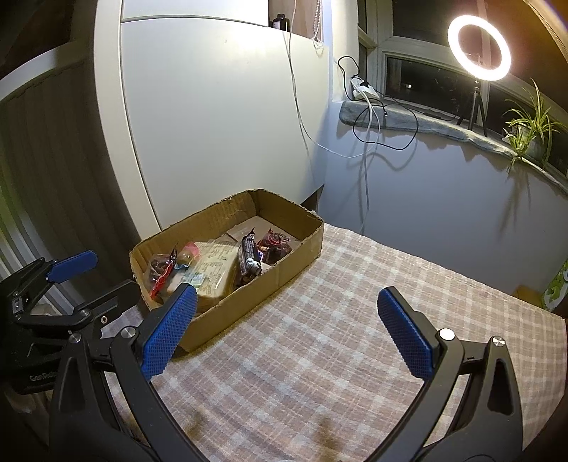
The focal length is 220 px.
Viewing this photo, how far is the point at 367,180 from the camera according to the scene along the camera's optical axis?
0.726m

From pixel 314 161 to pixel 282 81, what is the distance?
0.315 m

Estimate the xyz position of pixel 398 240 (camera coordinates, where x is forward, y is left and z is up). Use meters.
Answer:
(0.753, -0.427, -0.064)

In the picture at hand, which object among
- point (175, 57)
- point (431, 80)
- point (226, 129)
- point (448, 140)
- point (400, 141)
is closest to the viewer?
point (175, 57)

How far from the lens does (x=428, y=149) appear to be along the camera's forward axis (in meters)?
0.543

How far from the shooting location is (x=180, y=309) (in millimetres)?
87

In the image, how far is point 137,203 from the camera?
10.10 inches

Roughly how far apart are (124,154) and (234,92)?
0.227m

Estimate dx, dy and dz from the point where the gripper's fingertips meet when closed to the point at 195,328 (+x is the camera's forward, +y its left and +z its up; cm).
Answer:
(6.8, 9.8, -7.4)

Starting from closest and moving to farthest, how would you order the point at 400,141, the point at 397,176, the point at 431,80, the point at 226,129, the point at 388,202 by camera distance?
the point at 226,129
the point at 400,141
the point at 397,176
the point at 388,202
the point at 431,80

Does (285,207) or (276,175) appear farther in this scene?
(276,175)

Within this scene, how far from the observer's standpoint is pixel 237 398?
0.171 meters

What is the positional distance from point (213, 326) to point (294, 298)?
0.374ft

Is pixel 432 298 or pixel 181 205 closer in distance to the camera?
pixel 432 298

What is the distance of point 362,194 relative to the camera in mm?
765

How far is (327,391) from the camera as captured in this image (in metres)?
0.178

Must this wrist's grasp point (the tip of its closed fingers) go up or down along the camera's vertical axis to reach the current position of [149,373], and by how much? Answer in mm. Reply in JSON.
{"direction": "down", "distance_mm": 17}

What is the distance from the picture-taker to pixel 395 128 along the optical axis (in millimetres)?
571

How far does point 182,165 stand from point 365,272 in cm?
33.4

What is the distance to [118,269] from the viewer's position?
1.162 feet

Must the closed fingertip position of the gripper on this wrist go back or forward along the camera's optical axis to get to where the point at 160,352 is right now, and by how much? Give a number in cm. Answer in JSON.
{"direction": "back", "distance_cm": 6.6}

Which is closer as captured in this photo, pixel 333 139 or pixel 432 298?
pixel 432 298

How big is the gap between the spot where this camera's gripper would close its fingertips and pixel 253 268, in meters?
0.126

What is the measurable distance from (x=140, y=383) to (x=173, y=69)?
353 millimetres

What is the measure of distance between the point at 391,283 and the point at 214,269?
0.830ft

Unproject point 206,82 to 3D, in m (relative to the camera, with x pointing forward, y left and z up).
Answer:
(0.286, 0.131, 0.231)

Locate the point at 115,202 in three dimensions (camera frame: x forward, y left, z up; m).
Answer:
(0.281, 0.285, 0.036)
